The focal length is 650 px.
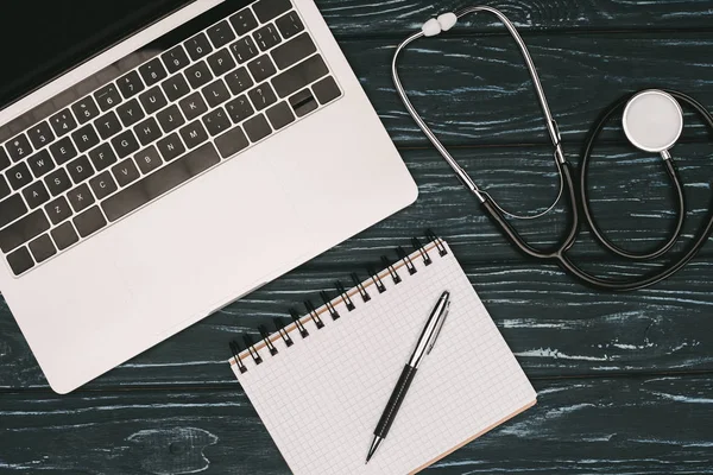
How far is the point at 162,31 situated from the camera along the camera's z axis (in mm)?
663

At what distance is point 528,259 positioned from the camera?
724 millimetres

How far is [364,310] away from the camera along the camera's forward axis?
28.0 inches

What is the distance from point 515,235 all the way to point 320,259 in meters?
0.22

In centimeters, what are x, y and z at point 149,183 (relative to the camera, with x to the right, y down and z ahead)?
(-21, -5, 66)

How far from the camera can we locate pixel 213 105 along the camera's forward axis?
0.66 meters

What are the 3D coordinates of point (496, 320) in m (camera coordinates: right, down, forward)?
(0.16, 0.09, 0.73)

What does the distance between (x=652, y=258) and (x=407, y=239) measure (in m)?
0.27

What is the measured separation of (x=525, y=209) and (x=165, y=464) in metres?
0.50

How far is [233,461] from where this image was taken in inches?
28.7

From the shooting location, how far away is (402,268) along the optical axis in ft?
2.34

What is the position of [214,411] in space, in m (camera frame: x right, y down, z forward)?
(-0.16, 0.20, 0.73)

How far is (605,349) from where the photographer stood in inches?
28.6

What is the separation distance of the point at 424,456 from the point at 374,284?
19cm

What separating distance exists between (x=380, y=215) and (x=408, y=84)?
165 mm

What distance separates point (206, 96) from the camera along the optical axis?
659mm

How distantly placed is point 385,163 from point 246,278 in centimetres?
19

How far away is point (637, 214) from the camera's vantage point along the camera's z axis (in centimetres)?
73
